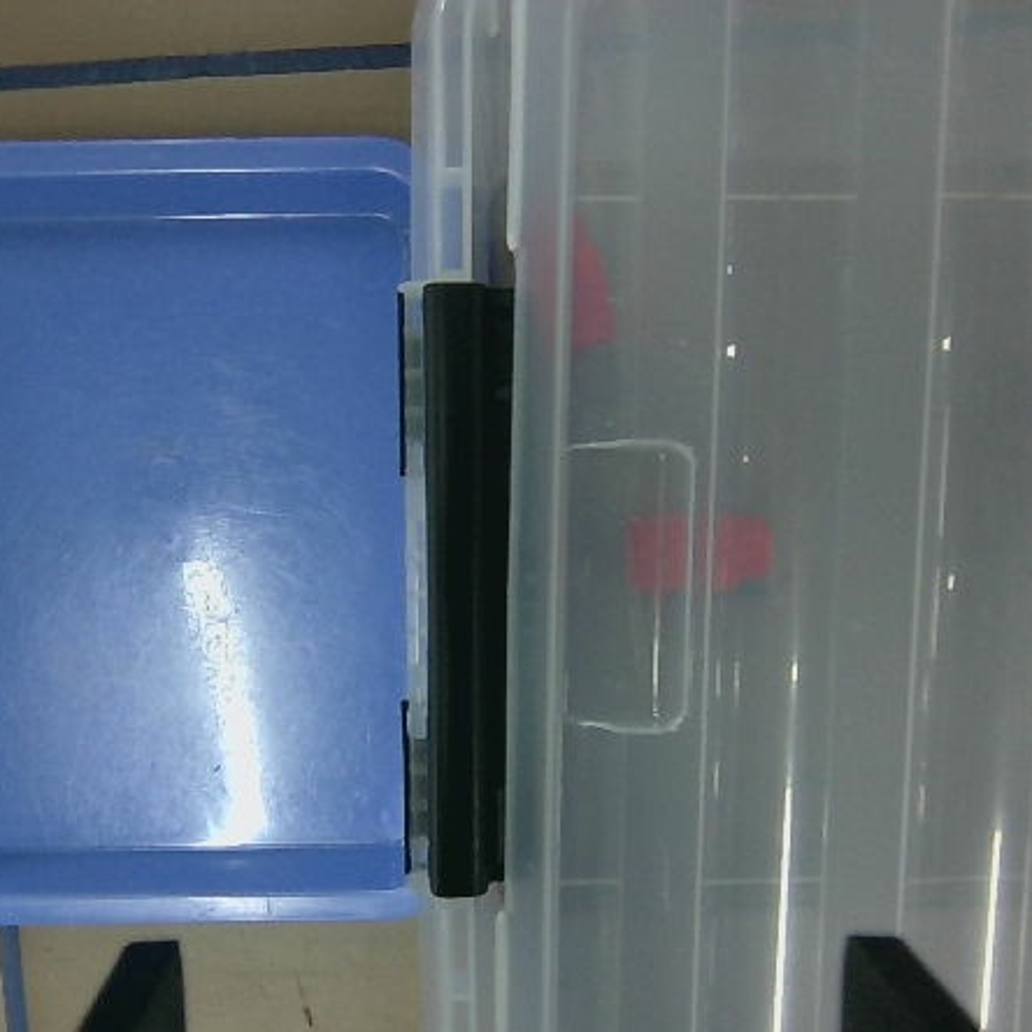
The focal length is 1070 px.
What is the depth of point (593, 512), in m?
0.321
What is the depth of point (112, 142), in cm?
44.3
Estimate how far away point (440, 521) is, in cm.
31.0
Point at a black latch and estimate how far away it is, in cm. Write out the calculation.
Position in the image: (468, 314)
Edges: (468, 284), (468, 896)
Size in the image = 896 − 284 = 612 px
Physical size ≈ 17.7 cm
Depth = focal length × physical size / size in the image = 1070 × 17.7 / 612 = 30.9 cm
